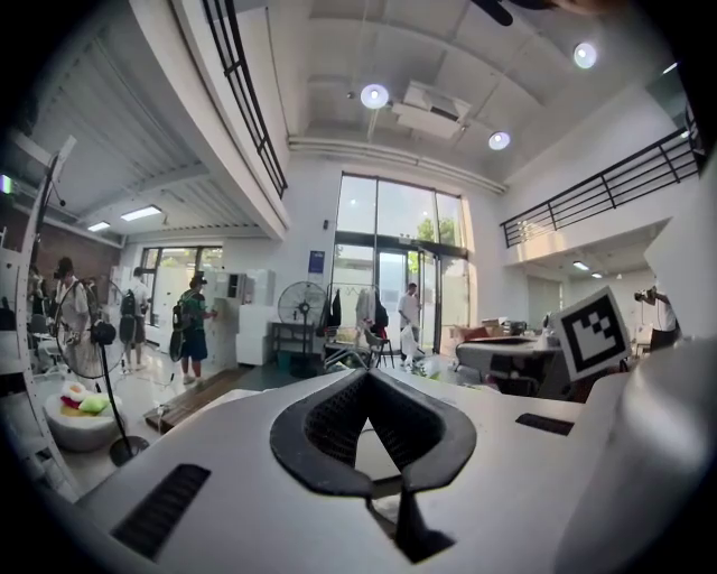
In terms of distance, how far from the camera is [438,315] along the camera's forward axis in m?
4.013

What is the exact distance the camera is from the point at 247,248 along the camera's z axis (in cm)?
318.9

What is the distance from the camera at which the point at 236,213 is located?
2633 mm

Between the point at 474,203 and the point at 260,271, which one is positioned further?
the point at 474,203

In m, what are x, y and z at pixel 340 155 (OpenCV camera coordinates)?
(-0.575, -3.241, 3.564)

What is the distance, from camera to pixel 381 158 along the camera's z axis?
374.1 cm

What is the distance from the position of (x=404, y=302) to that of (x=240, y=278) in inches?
134.55

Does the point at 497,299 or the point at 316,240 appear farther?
the point at 497,299

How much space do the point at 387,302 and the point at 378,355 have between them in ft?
4.701

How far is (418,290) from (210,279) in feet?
14.969

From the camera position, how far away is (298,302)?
2.670 metres

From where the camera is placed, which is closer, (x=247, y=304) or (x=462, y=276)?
(x=247, y=304)

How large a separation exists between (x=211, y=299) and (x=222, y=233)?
59.93 inches

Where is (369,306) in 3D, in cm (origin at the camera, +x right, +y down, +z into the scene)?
(11.3, 39.3, 323.1)

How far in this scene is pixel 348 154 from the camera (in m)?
3.565

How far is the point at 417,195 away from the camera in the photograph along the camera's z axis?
14.201 ft

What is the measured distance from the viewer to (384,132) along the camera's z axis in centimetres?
386.0

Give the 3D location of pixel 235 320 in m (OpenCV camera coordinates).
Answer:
(-2.314, 0.617, 2.630)

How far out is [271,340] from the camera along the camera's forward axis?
2889 mm

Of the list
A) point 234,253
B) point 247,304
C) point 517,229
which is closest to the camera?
point 247,304

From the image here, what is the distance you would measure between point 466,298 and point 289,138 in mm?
6106

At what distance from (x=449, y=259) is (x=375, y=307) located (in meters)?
2.535

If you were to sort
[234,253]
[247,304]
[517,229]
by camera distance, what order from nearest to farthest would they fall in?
[247,304], [234,253], [517,229]
